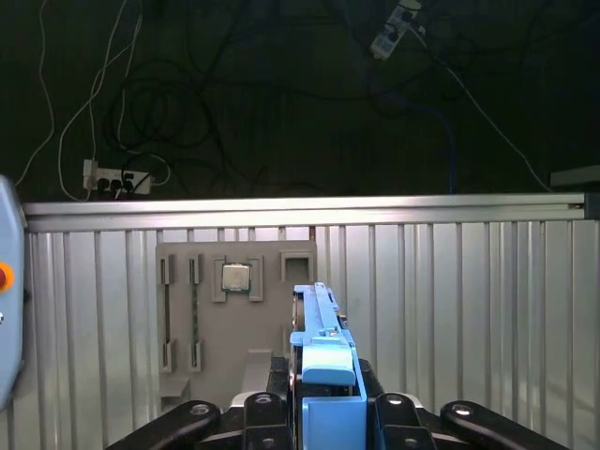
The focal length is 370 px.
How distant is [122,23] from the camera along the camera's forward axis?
1.27 meters

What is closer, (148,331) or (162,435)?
(162,435)

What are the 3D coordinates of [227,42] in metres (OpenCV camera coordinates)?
(-0.254, -0.652, 1.282)

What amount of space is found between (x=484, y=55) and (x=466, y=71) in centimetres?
8.9

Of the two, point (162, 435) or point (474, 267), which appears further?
point (474, 267)

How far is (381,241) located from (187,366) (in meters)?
0.30

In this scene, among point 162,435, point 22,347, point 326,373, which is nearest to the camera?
point 162,435

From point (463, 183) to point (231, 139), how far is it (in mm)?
857

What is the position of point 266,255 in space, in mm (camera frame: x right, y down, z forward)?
(-43, 33, 477)

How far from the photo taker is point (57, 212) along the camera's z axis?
47.0cm

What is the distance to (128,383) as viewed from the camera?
0.48m

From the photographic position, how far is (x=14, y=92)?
126.7 centimetres

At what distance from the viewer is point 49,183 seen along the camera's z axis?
4.182ft

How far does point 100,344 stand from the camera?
482 mm

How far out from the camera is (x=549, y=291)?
509 mm

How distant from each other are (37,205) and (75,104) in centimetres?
100.4

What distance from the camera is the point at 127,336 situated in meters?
0.48

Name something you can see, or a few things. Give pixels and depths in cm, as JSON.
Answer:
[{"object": "disk", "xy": [323, 360], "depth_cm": 12.1}, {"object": "grey fixture tray", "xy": [235, 328], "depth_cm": 47.8}, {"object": "slatted table", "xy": [450, 310], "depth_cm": 50.1}]
